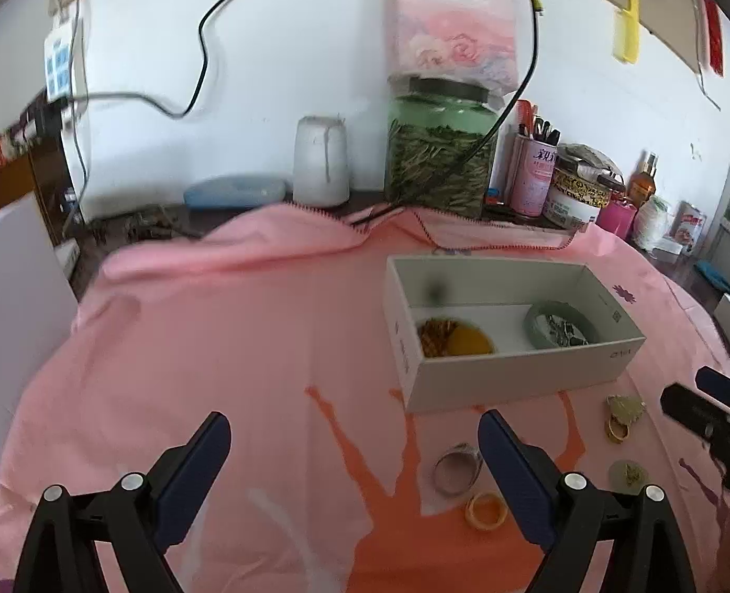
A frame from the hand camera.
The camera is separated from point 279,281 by 11 in.
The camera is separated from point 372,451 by 6 in.
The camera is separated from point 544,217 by 18 in.
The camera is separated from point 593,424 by 7 in.
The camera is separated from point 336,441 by 6 in.
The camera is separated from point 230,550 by 4 in.
